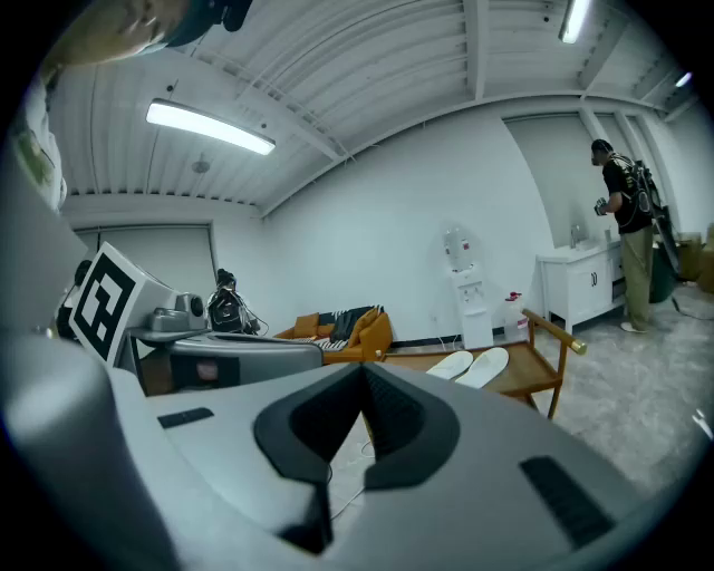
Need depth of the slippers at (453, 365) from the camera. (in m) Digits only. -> 0.54
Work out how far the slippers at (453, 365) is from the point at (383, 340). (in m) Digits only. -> 1.39
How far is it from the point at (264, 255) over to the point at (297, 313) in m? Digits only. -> 1.21
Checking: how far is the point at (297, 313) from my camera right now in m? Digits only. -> 2.83
